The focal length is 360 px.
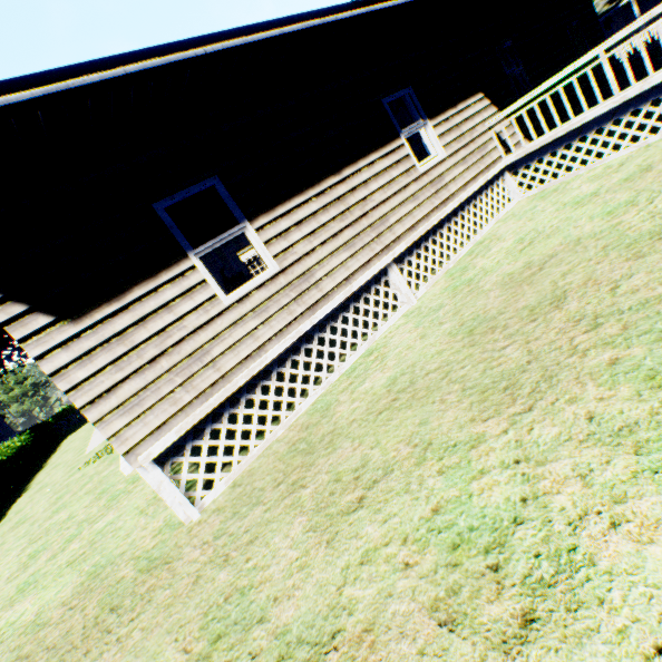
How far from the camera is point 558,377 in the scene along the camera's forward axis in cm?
299

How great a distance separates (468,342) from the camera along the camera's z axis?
4362 mm

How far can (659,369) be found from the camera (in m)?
2.50

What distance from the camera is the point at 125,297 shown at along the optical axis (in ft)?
14.3

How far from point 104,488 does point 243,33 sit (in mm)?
9460

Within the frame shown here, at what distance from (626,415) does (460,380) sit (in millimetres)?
1530

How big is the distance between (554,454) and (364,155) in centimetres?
594

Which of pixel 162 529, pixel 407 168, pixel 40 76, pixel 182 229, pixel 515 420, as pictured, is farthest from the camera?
pixel 182 229

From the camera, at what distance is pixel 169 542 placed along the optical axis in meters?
4.38

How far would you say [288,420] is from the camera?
5.34 metres

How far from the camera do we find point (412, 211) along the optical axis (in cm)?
712

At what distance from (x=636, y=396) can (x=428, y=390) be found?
1.84 metres

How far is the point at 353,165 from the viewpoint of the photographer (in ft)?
21.2

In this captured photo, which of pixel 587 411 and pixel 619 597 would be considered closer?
pixel 619 597

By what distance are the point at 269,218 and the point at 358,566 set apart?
463 centimetres

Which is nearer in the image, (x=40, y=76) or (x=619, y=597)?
(x=619, y=597)

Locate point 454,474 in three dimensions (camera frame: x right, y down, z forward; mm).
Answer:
(939, 1091, 2742)

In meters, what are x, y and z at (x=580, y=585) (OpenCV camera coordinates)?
(1.19, 1.21, 1.72)

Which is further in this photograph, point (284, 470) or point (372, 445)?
point (284, 470)

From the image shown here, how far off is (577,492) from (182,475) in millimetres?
4227

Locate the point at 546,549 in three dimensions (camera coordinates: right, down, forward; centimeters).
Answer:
(116, 117, 194)

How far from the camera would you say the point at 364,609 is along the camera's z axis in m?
2.23

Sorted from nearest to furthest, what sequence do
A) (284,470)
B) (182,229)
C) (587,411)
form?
(587,411) < (284,470) < (182,229)
